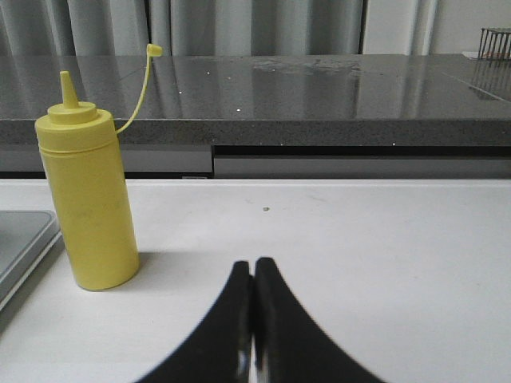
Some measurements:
What lateral correction lines the TCP up with the bottle (meters)? Left by 0.143 m
How far into the scene is the scale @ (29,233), counting from the camera (meters)? 0.405 m
How far past the fingertips, in the pointing direction, is the bottle (meters)? 0.205 m
